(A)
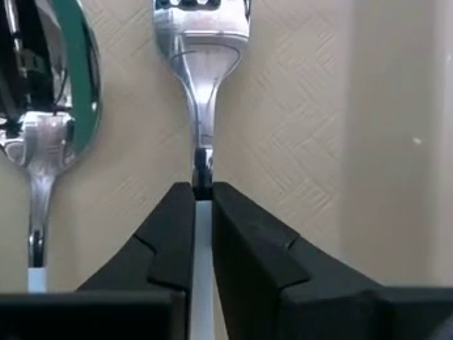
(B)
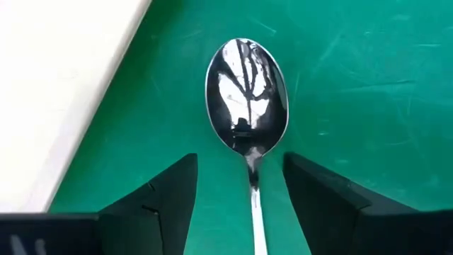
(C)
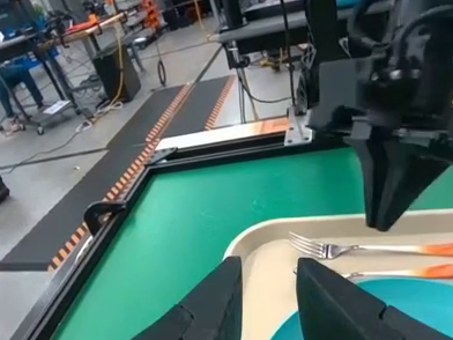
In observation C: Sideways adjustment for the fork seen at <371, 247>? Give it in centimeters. 16.6 cm right
